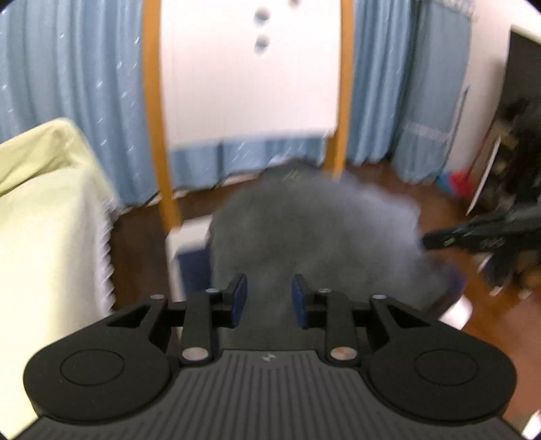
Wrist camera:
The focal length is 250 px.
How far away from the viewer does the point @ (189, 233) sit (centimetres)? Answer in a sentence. The camera is 44.0 cm from the point @ (189, 233).
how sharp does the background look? it's quite blurry and out of focus.
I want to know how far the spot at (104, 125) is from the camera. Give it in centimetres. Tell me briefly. Looks like 86.8 cm.
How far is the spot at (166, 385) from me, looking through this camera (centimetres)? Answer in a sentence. It's roughly 4.9 cm from the lens.
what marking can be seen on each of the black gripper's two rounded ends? a circular outline
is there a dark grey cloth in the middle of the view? yes, there is
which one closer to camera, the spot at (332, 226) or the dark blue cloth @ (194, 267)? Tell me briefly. The spot at (332, 226), by the look of it.
